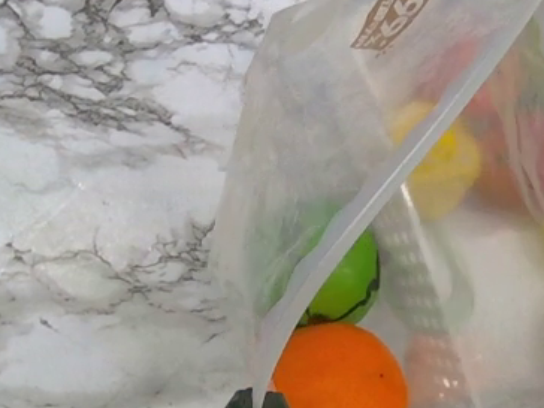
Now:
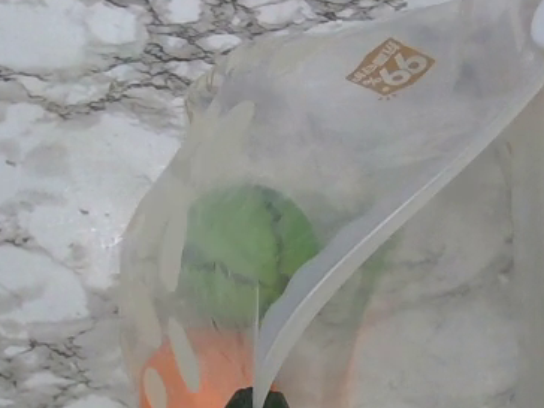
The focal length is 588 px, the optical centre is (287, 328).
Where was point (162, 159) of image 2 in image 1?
[39, 167]
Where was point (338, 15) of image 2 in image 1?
[204, 38]
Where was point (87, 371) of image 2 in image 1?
out of view
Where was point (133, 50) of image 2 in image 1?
[5, 62]
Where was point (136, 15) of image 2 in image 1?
[7, 29]
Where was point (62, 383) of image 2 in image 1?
out of view
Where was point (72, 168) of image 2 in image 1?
out of view
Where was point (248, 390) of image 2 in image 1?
on the gripper
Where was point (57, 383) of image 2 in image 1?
out of view
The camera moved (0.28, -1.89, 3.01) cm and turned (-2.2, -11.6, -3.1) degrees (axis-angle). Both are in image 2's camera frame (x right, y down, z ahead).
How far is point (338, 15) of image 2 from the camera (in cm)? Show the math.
In image 1: (204, 38)
Lens distortion: small
Without the rotation = (204, 38) rotated by (2.2, 11.6, 3.1) degrees = (340, 10)
Shift in y = 10 - 15 = -5 px, too small to triangulate
Estimated depth ~ 35.9 cm
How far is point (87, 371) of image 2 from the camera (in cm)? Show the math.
In image 1: out of view, so can't triangulate
Estimated depth ~ 37.7 cm
